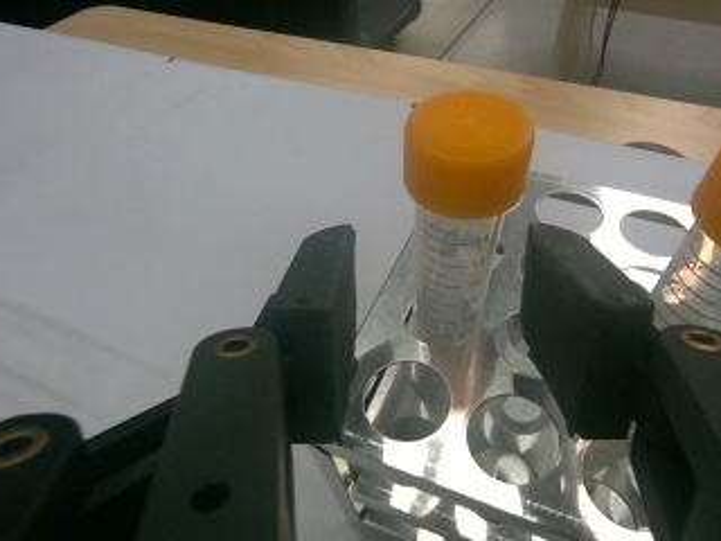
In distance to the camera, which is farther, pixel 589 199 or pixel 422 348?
pixel 589 199

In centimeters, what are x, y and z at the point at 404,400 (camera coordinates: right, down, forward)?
(1.0, 2.8, 10.7)

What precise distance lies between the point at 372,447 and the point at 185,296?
0.503 ft

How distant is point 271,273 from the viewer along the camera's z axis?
0.760 feet

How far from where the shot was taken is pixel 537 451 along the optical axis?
8.4cm

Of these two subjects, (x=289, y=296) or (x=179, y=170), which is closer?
(x=289, y=296)

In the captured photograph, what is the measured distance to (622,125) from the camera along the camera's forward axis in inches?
12.45

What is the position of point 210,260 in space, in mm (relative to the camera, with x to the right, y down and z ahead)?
(-71, -5, 241)

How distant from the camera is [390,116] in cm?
30.9

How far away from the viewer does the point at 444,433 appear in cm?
9.6

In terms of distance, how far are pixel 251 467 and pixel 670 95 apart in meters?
1.845

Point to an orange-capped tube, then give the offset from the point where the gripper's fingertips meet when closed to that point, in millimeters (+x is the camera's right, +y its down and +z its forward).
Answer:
(460, 231), offset (-4, -12, -38)

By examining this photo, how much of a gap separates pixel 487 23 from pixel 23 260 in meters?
2.172

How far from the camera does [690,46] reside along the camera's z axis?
5.524ft

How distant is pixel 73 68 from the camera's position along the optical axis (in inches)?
15.23

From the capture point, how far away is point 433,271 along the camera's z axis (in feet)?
0.273

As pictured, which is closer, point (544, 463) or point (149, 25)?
point (544, 463)

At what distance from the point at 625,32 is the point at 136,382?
2155 mm
